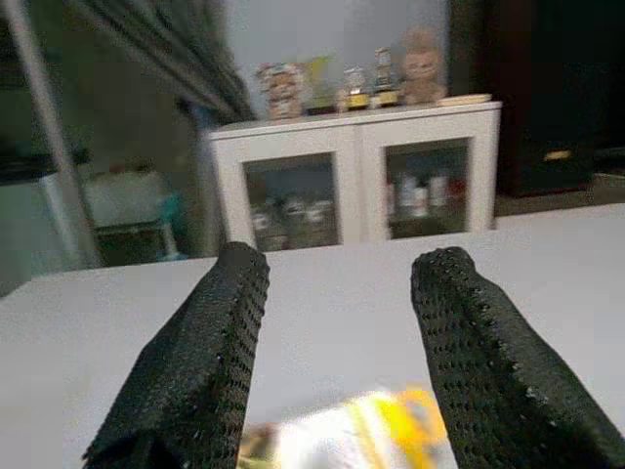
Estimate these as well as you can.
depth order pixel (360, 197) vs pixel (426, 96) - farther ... pixel (426, 96)
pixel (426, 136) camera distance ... 1.019 metres
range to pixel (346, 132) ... 1.002 metres
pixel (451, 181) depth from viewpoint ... 1.099 metres
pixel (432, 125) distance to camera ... 1.012 metres
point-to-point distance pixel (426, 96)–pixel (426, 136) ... 0.293 metres
